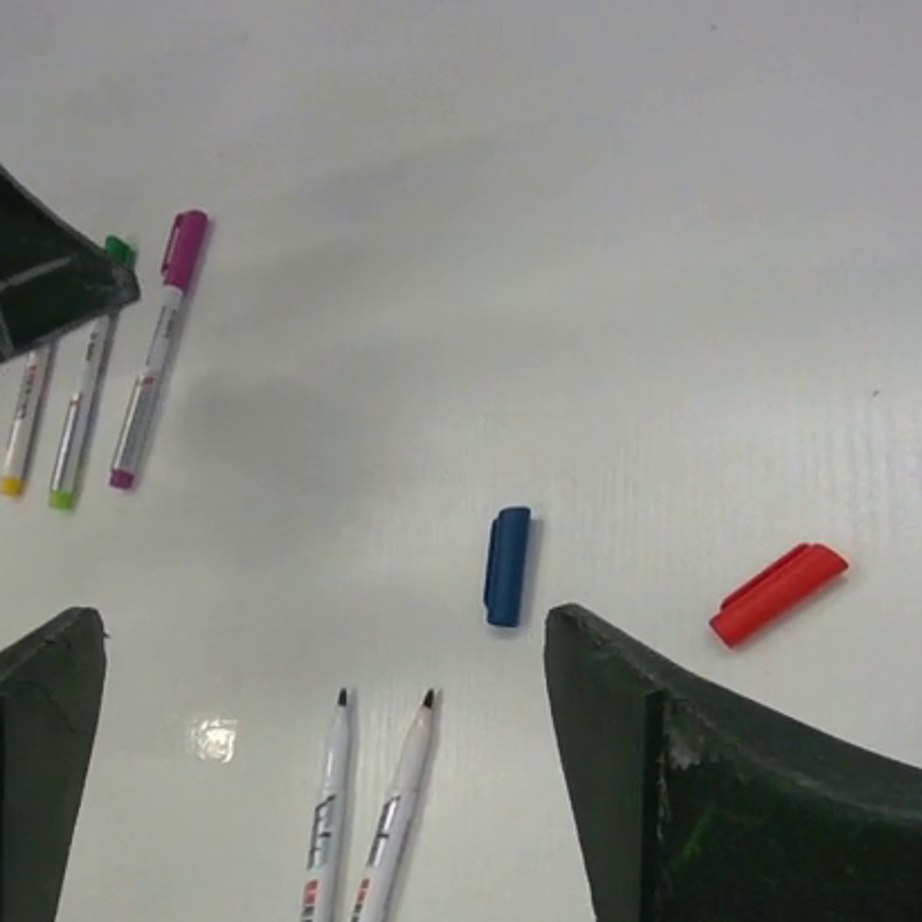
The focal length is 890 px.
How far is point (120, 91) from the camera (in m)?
0.49
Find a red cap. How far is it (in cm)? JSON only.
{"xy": [779, 594], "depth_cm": 26.4}
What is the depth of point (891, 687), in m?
0.25
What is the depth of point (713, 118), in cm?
32.5
